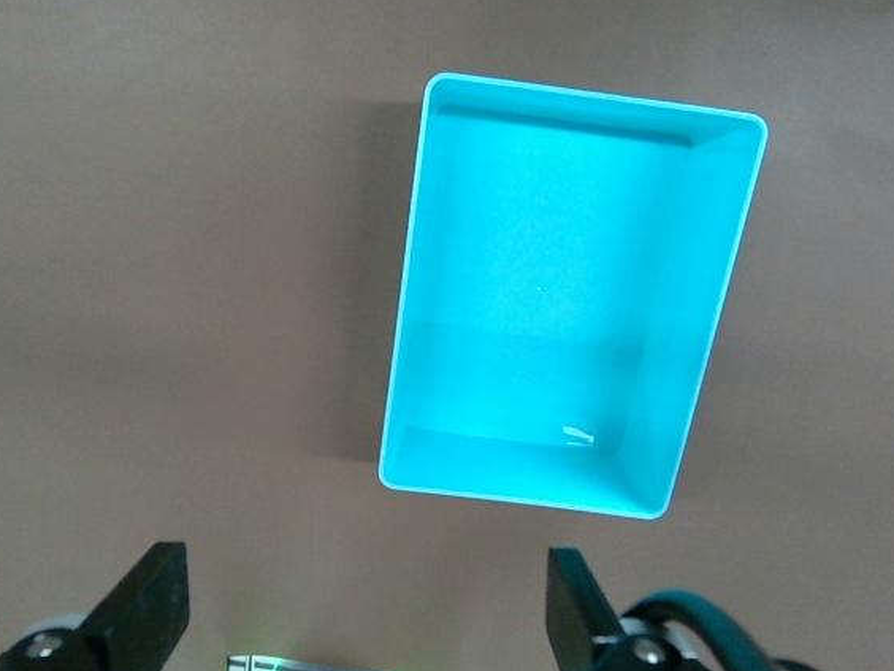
Prompt: Should the TCP slide left or right to align with the blue box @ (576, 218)?
Response: right

Prompt: Based on the wrist camera, what up or down move of the end effector aligns it with the blue box (millimetres)? Count up as positive.
Response: +119

